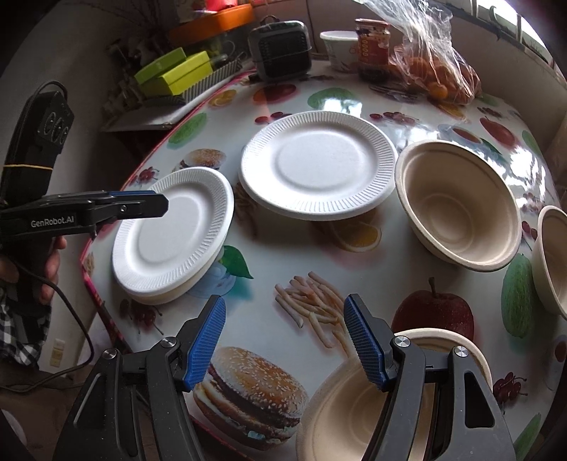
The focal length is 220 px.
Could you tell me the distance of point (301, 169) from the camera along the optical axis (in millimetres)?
226

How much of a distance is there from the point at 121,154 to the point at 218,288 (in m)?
1.14

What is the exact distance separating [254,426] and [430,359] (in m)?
0.15

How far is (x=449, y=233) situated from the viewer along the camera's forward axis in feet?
0.53

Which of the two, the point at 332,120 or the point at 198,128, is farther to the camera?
the point at 198,128

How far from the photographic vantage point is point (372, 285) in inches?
6.44

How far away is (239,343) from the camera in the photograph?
165 millimetres

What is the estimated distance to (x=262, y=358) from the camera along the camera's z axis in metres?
0.15

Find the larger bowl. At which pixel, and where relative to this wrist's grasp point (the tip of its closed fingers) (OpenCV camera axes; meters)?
[457, 202], offset (0.178, -0.076, 0.039)

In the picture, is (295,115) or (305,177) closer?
(305,177)

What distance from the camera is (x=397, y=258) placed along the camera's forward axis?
0.17 m

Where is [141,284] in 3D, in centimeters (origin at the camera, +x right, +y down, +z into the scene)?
(-14.3, 4.5, 18.6)

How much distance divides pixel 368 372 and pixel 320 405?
44 mm

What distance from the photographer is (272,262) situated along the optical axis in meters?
0.19

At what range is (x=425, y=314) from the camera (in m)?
0.14

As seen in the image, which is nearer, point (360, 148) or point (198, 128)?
point (360, 148)

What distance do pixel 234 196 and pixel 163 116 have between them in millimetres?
439

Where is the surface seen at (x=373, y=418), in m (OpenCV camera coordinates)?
(0.062, 0.122, 0.103)
